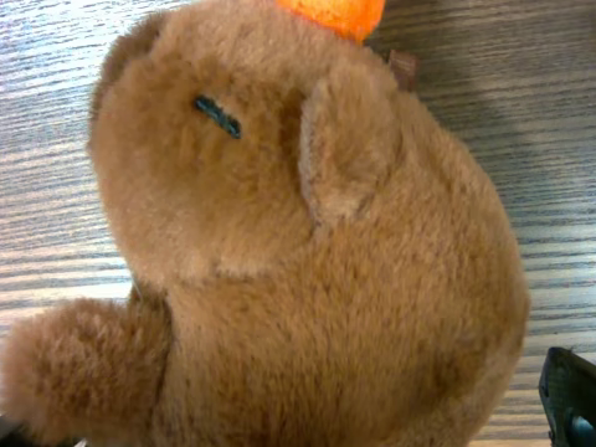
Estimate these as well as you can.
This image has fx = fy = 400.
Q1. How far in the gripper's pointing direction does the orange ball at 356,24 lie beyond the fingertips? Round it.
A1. 1cm along the approach axis.

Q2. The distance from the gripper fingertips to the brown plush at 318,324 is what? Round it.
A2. 4cm, roughly.

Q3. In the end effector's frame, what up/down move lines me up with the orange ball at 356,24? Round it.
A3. Shift 7cm up.

